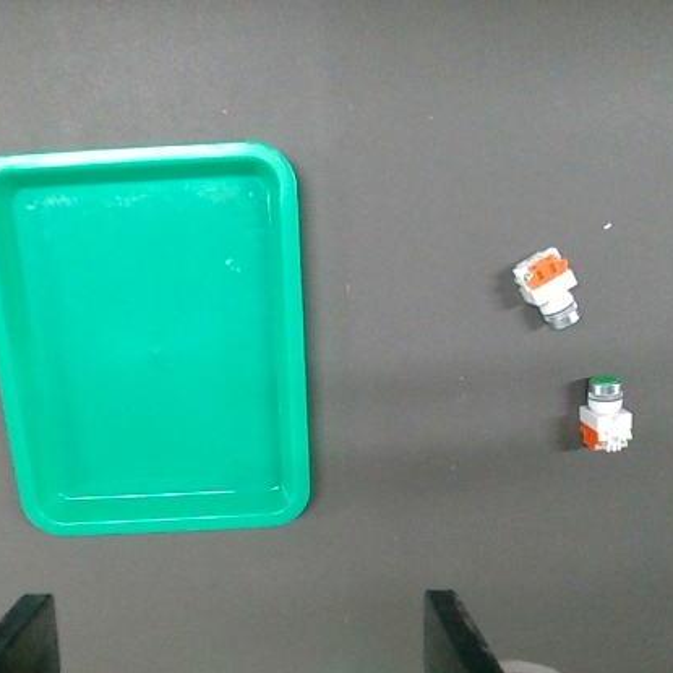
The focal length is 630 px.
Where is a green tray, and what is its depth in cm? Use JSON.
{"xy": [141, 274], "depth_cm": 54.2}
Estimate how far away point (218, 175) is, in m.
0.517
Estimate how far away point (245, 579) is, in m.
0.626
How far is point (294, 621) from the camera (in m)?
0.640
